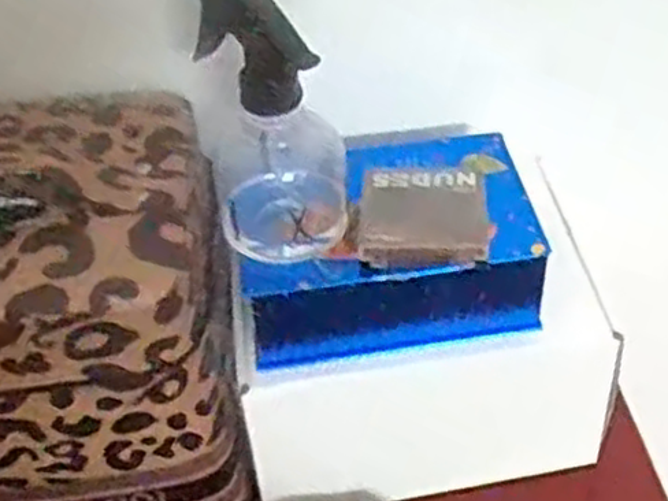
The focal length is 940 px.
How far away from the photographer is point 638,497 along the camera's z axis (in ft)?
2.016

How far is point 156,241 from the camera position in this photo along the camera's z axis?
1.563 feet

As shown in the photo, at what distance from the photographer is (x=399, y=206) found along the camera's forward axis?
0.530 meters

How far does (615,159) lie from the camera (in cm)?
110.7

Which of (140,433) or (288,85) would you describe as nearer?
(288,85)

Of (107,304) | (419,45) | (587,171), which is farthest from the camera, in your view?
(587,171)

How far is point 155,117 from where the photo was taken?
1.733 feet

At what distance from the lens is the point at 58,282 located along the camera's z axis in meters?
0.453

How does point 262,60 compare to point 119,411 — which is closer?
point 262,60

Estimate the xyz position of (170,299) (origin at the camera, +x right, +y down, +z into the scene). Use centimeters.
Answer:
(-7.6, 2.3, 45.0)

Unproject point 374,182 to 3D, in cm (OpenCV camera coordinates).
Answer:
(2.3, -3.9, 53.7)

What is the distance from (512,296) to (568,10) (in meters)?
0.592

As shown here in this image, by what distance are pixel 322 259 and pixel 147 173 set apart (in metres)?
0.104

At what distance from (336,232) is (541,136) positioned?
2.007 feet

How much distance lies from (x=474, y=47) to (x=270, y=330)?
0.555 m

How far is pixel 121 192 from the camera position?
497 mm

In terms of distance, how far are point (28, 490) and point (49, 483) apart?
0.013 m

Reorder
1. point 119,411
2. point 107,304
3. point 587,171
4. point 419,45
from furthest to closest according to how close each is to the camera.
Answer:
1. point 587,171
2. point 419,45
3. point 119,411
4. point 107,304

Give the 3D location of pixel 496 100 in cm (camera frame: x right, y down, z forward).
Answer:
(18.3, -16.9, 103.9)

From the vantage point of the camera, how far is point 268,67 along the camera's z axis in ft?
1.492

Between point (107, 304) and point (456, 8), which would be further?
point (456, 8)

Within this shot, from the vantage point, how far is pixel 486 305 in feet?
1.842

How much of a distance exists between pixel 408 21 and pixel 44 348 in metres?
0.621
